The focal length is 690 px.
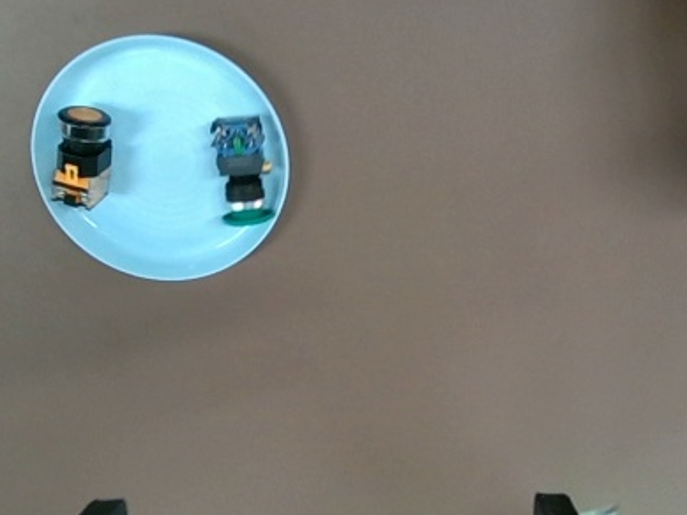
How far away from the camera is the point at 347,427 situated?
62.2cm

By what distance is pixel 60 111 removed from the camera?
1.581 ft

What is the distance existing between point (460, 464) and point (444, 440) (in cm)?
3.3

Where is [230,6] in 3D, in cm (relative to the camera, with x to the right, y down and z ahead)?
(-7.9, -17.8, 48.5)

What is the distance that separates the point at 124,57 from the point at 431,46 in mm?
221

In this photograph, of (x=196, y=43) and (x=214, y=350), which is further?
(x=214, y=350)

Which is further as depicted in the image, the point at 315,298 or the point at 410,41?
the point at 315,298

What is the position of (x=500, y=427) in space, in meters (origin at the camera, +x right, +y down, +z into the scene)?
(0.146, 0.158, 0.628)

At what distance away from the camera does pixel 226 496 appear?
646 mm

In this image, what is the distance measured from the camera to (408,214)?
54.7 centimetres

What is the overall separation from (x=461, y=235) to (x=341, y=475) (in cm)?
25.7

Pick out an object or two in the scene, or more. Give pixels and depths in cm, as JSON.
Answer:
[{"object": "switch", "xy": [82, 152], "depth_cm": 48.5}]

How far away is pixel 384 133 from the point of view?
1.712 ft

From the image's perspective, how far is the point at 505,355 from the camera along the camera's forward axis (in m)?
0.599

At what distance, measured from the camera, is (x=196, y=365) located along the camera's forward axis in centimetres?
59.3

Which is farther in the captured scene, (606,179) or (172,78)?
(606,179)

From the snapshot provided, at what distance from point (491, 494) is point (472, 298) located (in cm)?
21.3

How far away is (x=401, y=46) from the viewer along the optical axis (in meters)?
0.498
